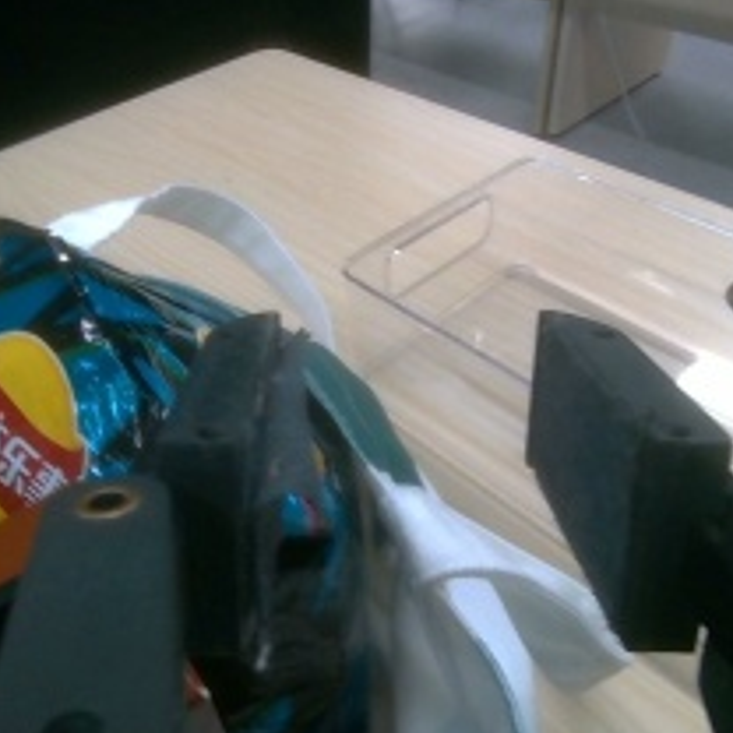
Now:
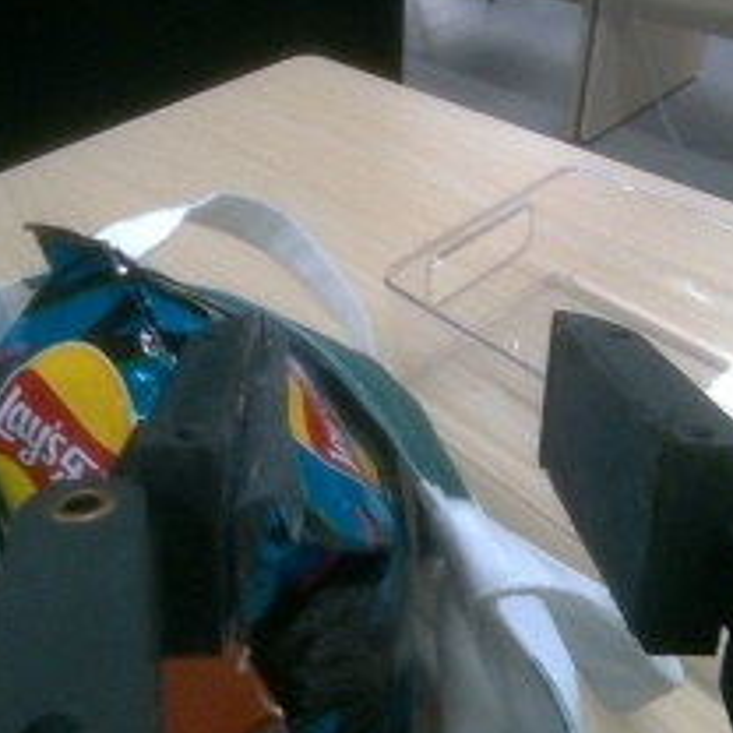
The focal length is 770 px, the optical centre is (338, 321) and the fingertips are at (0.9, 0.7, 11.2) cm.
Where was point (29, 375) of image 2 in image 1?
out of view
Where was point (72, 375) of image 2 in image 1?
[14, 365]
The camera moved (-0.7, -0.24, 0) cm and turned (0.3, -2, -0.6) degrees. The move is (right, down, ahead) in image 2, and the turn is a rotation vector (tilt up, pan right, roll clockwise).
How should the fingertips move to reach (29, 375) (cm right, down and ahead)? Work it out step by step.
Same point in image 1: out of view, so can't triangulate
Depth by eye ≈ 20.1 cm
Right of the camera = (x - centre x) × depth / focal length = (29 - 338) × 20.1 / 770 = -8.1 cm
Down from the camera = (y - centre y) × depth / focal length = (375 - 321) × 20.1 / 770 = 1.4 cm
Offset = (right, down, depth) - fingertips = (-8.1, 1.4, 20.1) - (0.9, 0.7, 11.2) = (-9.0, 0.7, 8.9) cm
If I closed now, would that point be between the fingertips? no
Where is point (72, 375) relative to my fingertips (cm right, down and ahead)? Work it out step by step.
Same point in image 1: (14, 365)
Lens distortion: small
With the camera's turn undone = (14, 365) rotated by (-0.3, 2, 0.6) degrees = (45, 365)
Disparity in x = 45 - 72 = -27 px
Pixels from centre = 45 - 338 = -293 px
Depth = (focal length × move right - pixels from centre × move ahead) / disparity = (770 × (-0.7) - (-293) × 0) / (-27) = (-539 - 0) / (-27) = -539 / (-27) = 20.0 cm
Right of the camera = (x - centre x) × depth / focal length = (72 - 338) × 20.0 / 770 = -6.9 cm
Down from the camera = (y - centre y) × depth / focal length = (375 - 321) × 20.0 / 770 = 1.4 cm
Offset = (right, down, depth) - fingertips = (-6.9, 1.4, 20.0) - (0.9, 0.7, 11.2) = (-7.8, 0.7, 8.8) cm
If I closed now, would that point be between the fingertips? no
